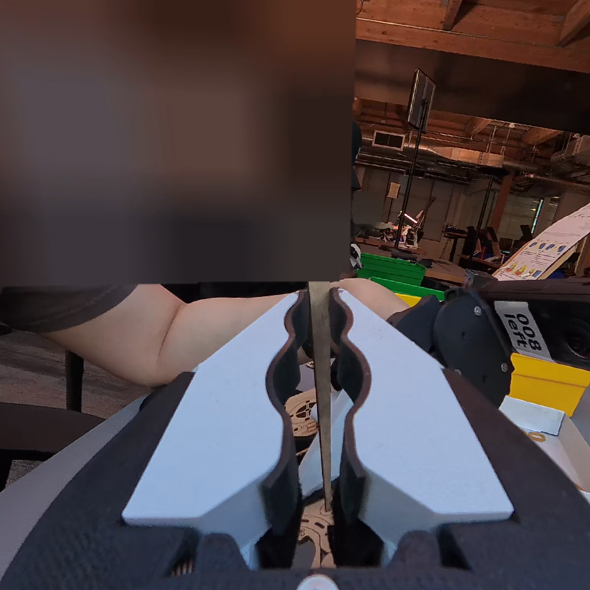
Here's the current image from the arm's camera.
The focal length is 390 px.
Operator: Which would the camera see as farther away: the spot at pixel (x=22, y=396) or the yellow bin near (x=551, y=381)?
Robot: the spot at pixel (x=22, y=396)
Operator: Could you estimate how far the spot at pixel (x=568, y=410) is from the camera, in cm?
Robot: 50.7 centimeters
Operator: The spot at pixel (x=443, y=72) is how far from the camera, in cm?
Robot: 464.8 centimeters
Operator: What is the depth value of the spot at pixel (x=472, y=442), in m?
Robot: 0.072 meters
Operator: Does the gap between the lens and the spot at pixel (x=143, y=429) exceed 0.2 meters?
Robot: no
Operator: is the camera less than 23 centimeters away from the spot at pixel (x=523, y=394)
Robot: no
